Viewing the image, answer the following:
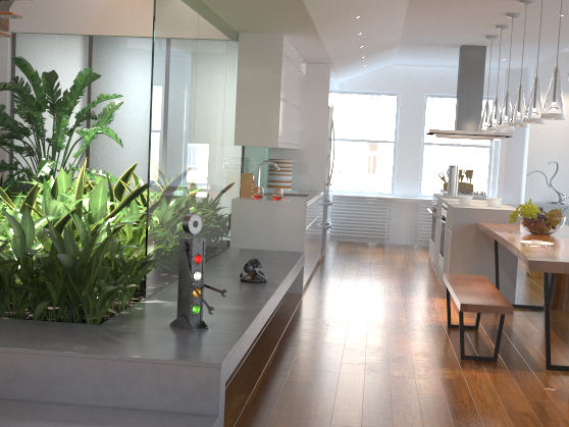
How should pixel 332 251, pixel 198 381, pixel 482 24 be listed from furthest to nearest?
1. pixel 332 251
2. pixel 482 24
3. pixel 198 381

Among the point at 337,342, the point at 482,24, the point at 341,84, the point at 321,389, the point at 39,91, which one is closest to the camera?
the point at 321,389

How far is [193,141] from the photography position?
6.28 m

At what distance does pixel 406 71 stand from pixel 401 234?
231 cm

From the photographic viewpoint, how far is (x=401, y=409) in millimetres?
4495

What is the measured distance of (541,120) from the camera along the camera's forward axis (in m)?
6.43

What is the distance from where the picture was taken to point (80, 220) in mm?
5052

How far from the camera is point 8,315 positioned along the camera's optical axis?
4671 mm

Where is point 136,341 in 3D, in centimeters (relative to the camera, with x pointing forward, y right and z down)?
(404, -67, 58)

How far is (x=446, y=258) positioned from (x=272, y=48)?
8.32 feet

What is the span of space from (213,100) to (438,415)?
134 inches

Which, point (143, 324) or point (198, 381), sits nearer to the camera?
point (198, 381)

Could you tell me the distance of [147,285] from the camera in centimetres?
520

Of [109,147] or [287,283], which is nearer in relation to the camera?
[287,283]

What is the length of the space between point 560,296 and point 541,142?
480 centimetres

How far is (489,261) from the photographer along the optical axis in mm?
8065

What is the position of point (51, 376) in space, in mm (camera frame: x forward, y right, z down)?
(3784, -981, 687)

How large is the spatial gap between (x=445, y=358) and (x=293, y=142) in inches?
161

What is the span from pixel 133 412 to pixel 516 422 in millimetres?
1879

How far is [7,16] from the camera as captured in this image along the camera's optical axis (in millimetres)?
6823

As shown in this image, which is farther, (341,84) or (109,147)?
(341,84)

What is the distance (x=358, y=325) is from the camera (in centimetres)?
665

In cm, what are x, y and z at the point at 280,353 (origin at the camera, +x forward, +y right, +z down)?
(562, -2, 87)
